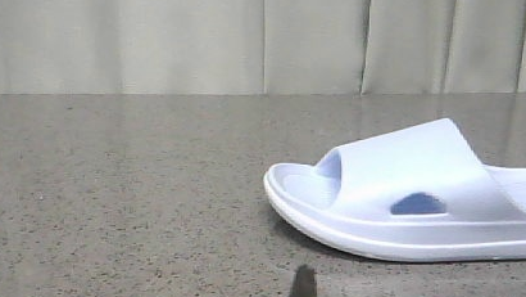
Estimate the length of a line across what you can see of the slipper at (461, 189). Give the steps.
True size ≈ 7.4 cm
Edges: (460, 133), (464, 258)
Size in pixels = √((464 − 460)² + (258 − 133)²) = 125 px
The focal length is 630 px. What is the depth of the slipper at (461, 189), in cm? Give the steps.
Distance = focal length × true size ÷ size in pixels = 630 × 7.4 ÷ 125 = 37.3 cm
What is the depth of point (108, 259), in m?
0.35
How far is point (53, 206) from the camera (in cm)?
41.5
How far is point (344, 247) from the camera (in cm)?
35.0
